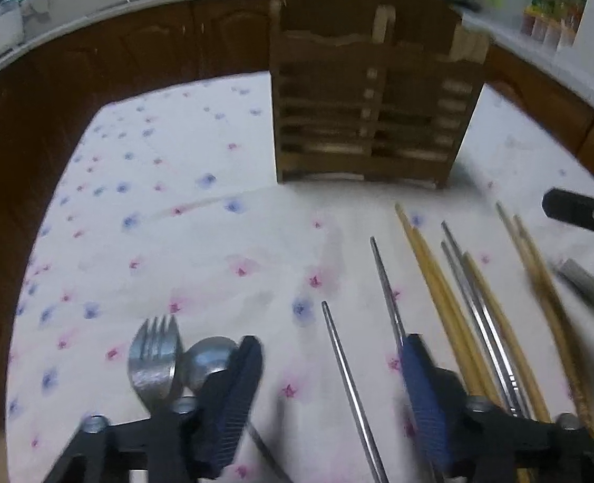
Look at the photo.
Q: Camera distance of the spot at x=586, y=286? Give it in mm. Reply in plain English.
A: About 179 millimetres from the camera.
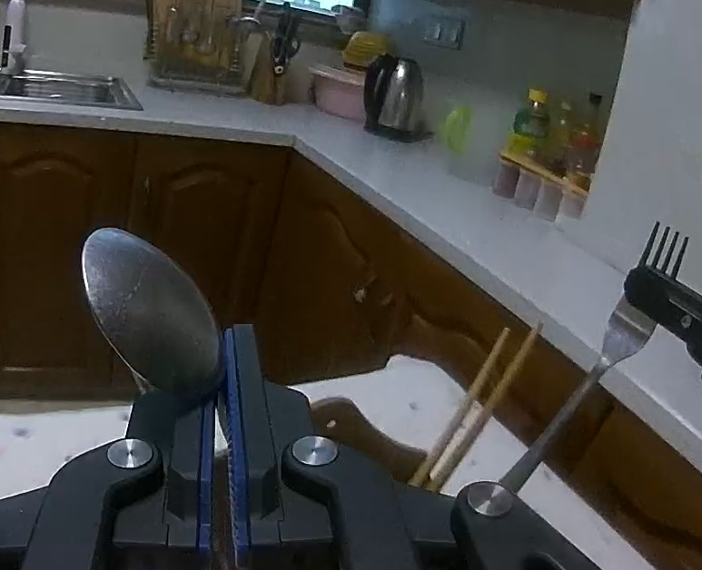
Q: Camera distance of the spot at x=235, y=168? Give it in mm. Reply in plain English.
A: About 1227 millimetres from the camera.
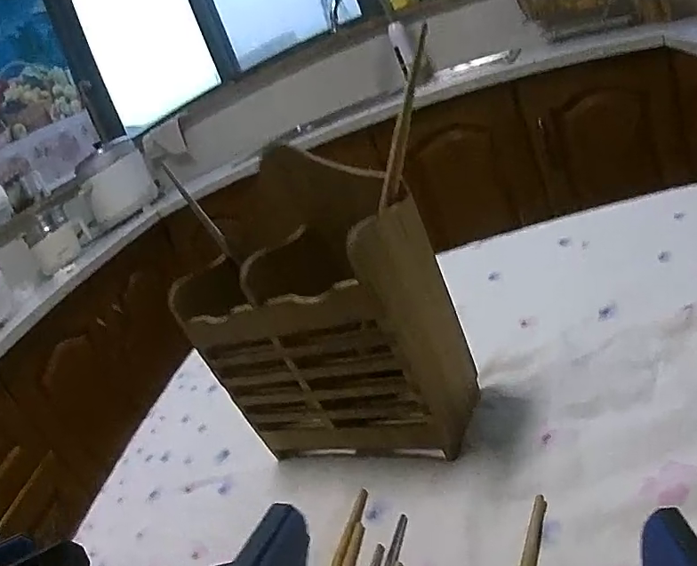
Q: Camera distance of the spot at x=502, y=88? Give it in mm. Reply in plain English.
A: About 1152 millimetres from the camera.
